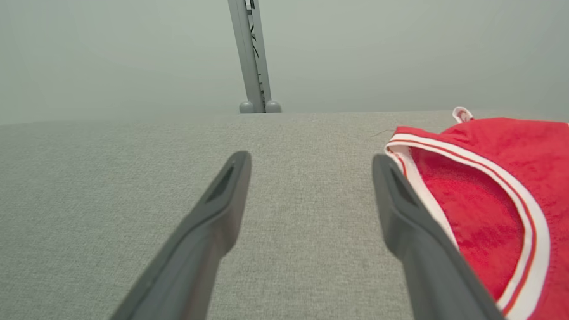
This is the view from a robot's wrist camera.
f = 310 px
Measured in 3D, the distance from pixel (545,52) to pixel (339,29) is 45.2 centimetres.
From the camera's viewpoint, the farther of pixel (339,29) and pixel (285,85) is pixel (285,85).
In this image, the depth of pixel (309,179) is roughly 33.3 centimetres.
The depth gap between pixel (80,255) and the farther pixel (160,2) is 41.1 centimetres.
